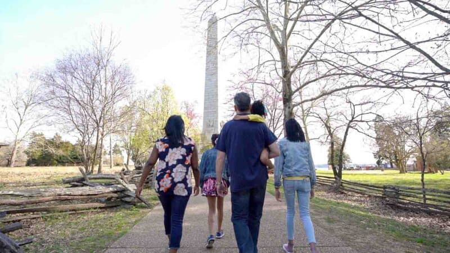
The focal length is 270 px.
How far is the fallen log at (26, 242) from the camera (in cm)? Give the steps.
Edge pixels: (17, 244), (34, 239)
True size ~ 24.5 cm
Apparent size = sqrt((34 - 17)**2 + (244 - 239)**2) = 18 px
Depth = focal length * true size / apparent size = 270 * 24.5 / 18 = 367.5 cm
